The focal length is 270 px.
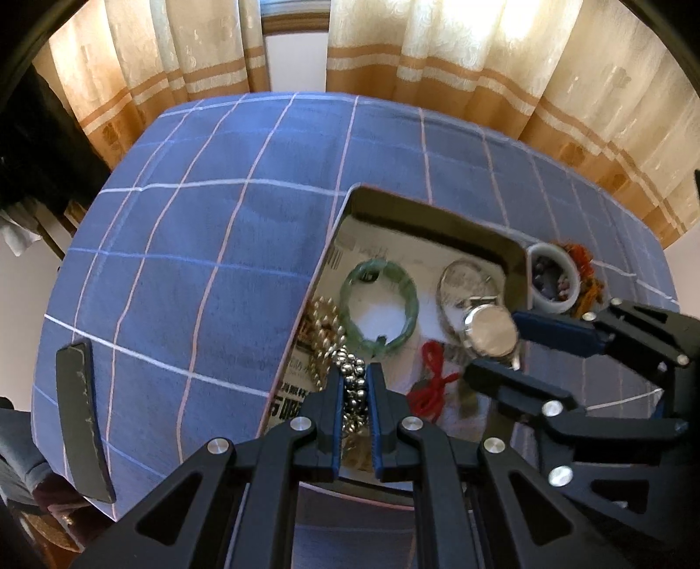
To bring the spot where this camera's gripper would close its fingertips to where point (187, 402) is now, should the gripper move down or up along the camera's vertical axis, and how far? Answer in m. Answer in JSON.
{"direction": "down", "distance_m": 0.040}

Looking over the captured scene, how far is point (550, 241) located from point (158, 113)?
1002 millimetres

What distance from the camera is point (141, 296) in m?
0.18

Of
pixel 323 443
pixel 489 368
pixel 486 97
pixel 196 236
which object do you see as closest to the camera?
pixel 323 443

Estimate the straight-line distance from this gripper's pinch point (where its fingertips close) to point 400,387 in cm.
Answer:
6.5

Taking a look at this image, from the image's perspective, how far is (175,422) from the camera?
15.4 cm

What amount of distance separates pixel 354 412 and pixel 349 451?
0.234 feet

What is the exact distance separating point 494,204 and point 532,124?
1.968ft

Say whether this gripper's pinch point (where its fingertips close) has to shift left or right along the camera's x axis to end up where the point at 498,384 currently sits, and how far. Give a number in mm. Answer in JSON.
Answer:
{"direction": "right", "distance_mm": 62}

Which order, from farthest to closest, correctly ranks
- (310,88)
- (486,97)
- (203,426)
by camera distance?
(310,88), (486,97), (203,426)

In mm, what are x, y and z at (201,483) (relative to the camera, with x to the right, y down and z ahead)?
(-38, 46, 49)

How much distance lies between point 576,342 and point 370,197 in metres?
0.17

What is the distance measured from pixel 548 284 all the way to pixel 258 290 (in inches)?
10.74

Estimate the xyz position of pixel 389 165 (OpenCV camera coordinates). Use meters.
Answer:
(0.038, -0.143, 0.255)

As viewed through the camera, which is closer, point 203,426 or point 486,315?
point 486,315

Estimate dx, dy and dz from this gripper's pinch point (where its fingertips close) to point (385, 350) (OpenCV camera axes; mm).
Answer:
(23, -1, 48)

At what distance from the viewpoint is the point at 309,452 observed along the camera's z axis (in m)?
0.07

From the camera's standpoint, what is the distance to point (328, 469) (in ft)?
0.21

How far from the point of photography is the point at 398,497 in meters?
0.14

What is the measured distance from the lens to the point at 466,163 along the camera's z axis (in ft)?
0.89

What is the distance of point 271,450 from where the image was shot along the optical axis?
6.5 cm

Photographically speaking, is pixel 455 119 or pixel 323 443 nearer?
pixel 323 443

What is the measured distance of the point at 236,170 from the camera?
23.9 cm

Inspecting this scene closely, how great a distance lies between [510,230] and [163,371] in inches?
13.65

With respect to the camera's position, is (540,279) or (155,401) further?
(540,279)

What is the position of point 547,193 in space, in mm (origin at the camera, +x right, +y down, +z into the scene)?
(268, -148, 276)

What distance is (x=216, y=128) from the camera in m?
0.27
